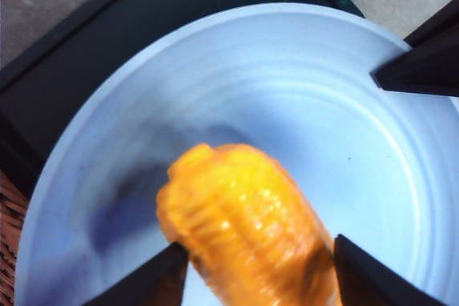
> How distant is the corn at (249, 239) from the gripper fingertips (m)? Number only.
0.013
